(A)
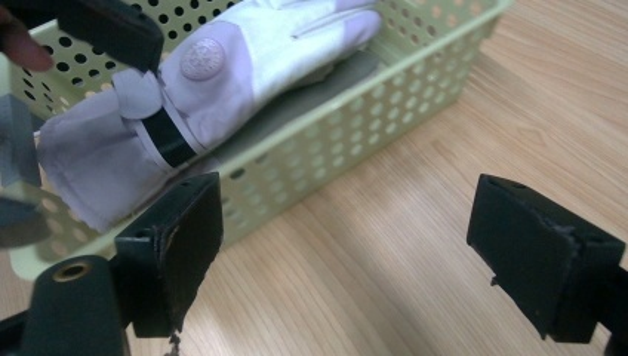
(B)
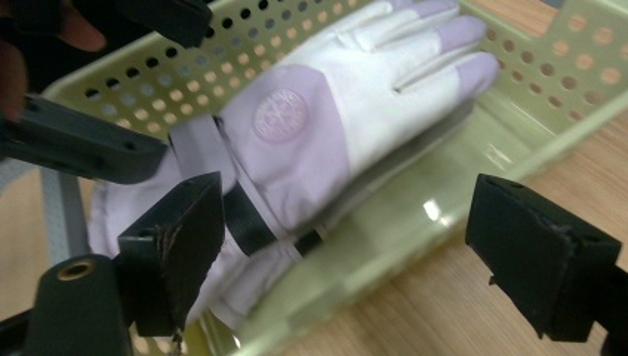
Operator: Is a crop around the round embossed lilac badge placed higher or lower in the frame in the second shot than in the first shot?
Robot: lower
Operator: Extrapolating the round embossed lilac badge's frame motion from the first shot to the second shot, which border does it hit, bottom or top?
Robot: bottom
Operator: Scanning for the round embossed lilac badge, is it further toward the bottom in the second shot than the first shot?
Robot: yes
